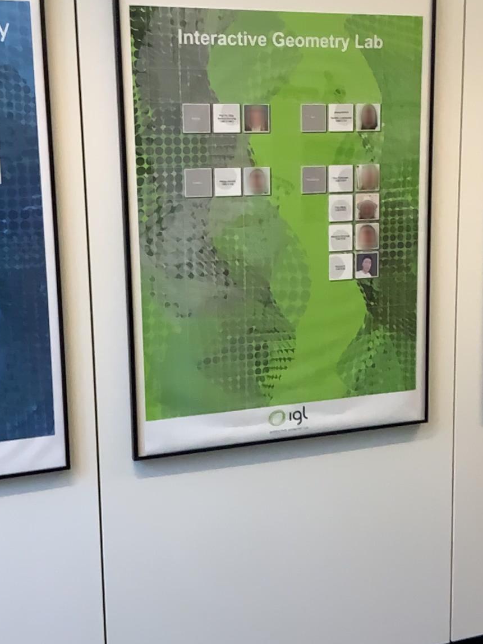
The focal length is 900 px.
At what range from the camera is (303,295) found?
255 cm

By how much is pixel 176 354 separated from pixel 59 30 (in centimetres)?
90

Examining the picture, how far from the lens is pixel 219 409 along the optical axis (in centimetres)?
254

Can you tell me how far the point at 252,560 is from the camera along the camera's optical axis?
268 cm

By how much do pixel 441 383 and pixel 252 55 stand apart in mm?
1152

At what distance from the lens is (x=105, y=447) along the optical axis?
2460mm

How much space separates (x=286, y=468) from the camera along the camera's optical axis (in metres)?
2.66

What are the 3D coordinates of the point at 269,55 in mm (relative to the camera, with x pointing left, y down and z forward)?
(-76, -716, 2393)

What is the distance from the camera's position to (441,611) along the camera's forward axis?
116 inches

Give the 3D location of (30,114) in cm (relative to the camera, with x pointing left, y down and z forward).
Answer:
(52, -51, 222)

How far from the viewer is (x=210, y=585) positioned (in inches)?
104

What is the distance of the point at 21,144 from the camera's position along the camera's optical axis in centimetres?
223

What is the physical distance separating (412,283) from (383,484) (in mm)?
634

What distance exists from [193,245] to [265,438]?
61 centimetres

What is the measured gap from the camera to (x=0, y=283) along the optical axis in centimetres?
228

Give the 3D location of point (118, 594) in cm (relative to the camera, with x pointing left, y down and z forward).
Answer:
(35, 77, 256)

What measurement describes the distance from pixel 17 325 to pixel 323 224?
885mm
